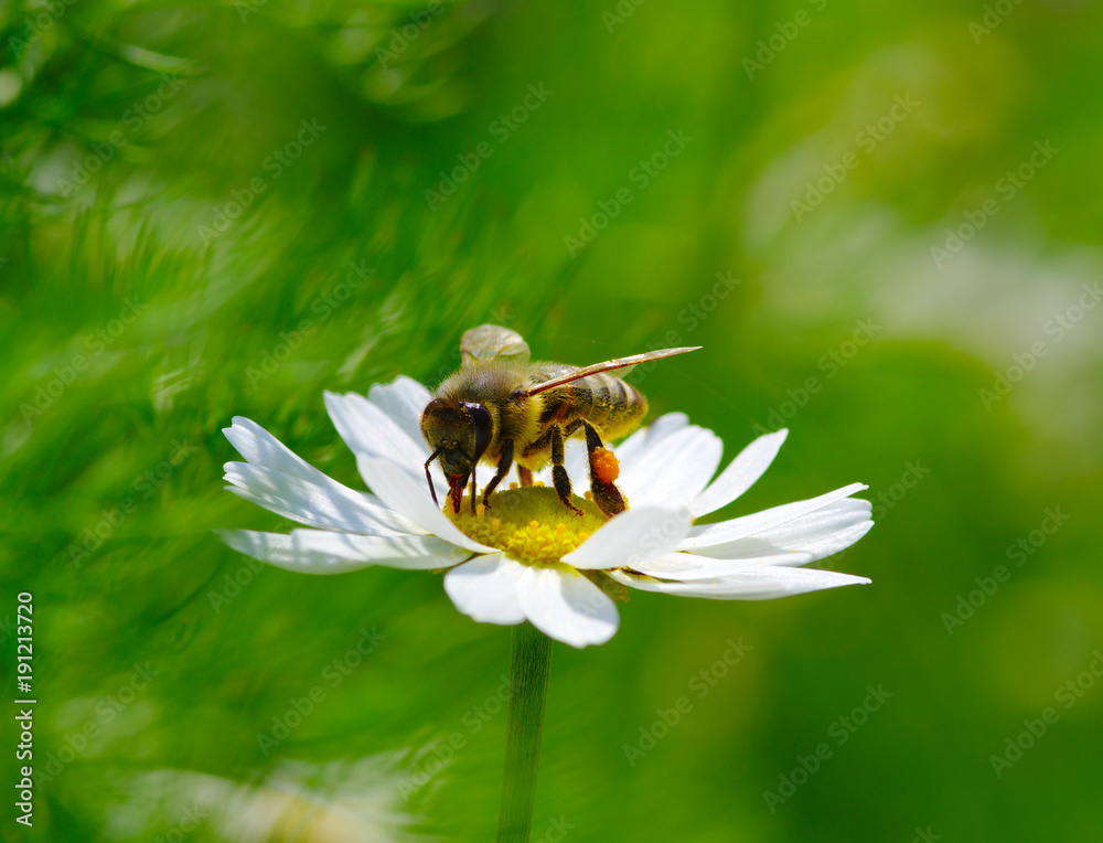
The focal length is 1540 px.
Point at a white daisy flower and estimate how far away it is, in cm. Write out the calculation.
Position in the image: (537, 523)
Edge pixels: (228, 488), (855, 541)
Span in pixels = sqrt((855 - 228)**2 + (541 - 488)**2) = 629 px
Real span ~ 3.3 cm
Distance from the camera = focal length * real span / span in pixels = 1540 * 3.3 / 629 = 8.1 cm
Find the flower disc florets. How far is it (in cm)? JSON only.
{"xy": [528, 523], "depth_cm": 8.5}
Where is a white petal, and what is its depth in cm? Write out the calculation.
Position in the image: (748, 583)
Edge pixels: (611, 576), (867, 580)
Span in pixels = sqrt((867 - 611)**2 + (580 - 576)**2) = 256 px
Real span ~ 1.2 cm
Distance from the camera = focal length * real span / span in pixels = 1540 * 1.2 / 256 = 7.2 cm
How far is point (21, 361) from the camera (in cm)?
8.2
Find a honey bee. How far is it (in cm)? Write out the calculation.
Position in the image: (531, 415)
Edge pixels: (420, 419), (645, 413)
Span in pixels = sqrt((645 - 420)**2 + (419 - 413)**2) = 225 px
Real span ~ 1.3 cm
Distance from the camera = focal length * real span / span in pixels = 1540 * 1.3 / 225 = 8.9 cm
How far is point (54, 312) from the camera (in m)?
0.084
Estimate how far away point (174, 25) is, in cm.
9.9
